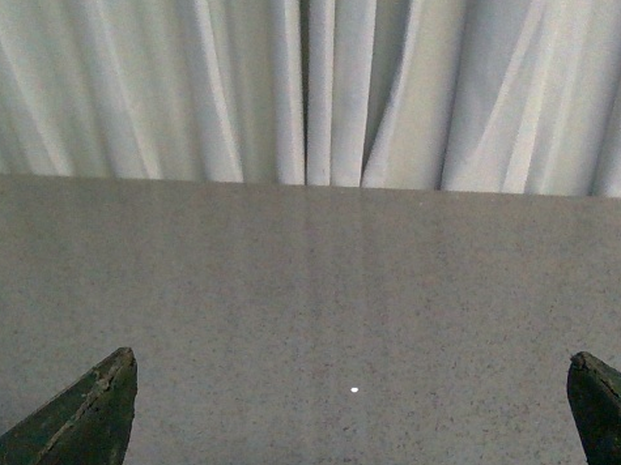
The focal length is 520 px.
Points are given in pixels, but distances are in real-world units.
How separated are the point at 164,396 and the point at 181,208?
0.318 meters

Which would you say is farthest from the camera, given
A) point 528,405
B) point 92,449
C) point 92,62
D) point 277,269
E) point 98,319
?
point 92,62

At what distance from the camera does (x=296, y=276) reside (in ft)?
1.716

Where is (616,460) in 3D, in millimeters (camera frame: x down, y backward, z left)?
(38, -84, -50)

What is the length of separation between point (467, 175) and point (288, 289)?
291 millimetres

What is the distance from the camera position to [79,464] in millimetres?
77

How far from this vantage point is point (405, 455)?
1.110 feet

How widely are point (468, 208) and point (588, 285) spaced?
17.9 centimetres

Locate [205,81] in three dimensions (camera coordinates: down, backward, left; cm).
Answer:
(-18.5, -64.2, 12.8)

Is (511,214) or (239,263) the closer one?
(239,263)

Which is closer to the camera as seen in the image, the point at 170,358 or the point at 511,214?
the point at 170,358

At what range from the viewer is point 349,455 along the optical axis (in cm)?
33.9

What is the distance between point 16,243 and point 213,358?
0.323m

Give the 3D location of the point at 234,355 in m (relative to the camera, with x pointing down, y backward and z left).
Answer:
(0.102, -0.425, 0.062)

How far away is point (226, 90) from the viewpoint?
66.2 centimetres

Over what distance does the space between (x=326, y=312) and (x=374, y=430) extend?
13.4 centimetres

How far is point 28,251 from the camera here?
579mm

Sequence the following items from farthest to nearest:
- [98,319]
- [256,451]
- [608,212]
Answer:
[608,212] → [98,319] → [256,451]

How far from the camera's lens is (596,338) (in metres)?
0.431

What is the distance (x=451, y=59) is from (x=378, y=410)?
0.413 meters

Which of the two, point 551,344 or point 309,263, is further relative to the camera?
point 309,263

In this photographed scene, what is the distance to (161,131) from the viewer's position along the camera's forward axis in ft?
2.375

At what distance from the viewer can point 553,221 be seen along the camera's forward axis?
0.602m
